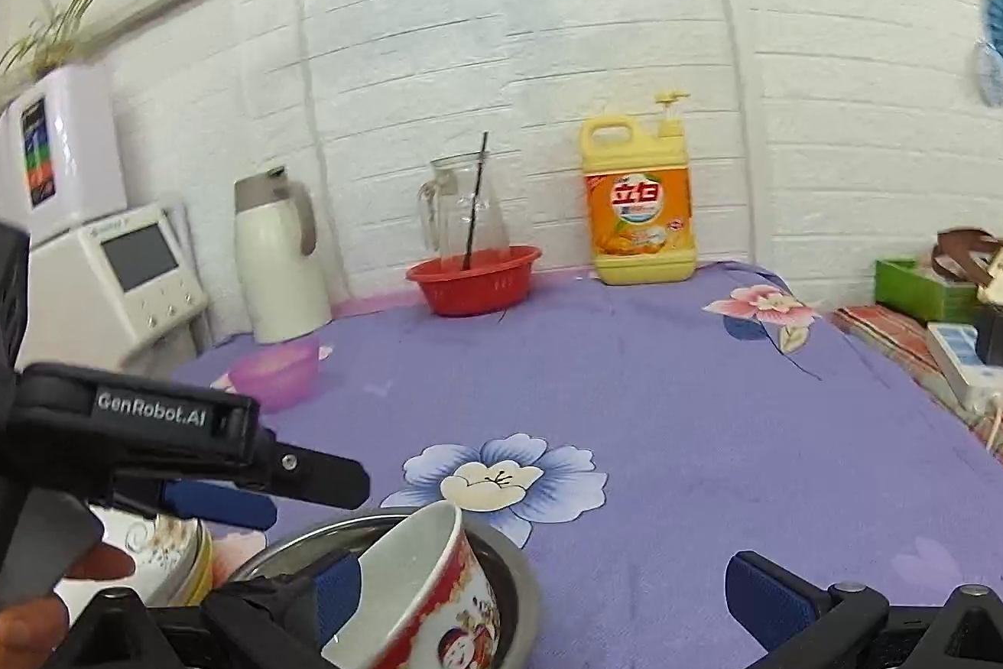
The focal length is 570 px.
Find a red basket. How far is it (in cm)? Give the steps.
Location: (492, 286)
Endpoints: (423, 292), (530, 273)
Apparent span = sqrt((530 - 423)^2 + (292 - 273)^2) = 109 px
True span ≈ 14.2 cm
Depth = focal length * true span / apparent span = 570 * 14.2 / 109 = 74.3 cm
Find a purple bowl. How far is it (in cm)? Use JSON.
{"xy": [276, 375], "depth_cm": 49.2}
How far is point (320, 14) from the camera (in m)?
0.69
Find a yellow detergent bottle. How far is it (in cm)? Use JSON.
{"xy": [637, 179], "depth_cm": 69.3}
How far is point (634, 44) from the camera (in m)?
0.71
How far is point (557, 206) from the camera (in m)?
0.82
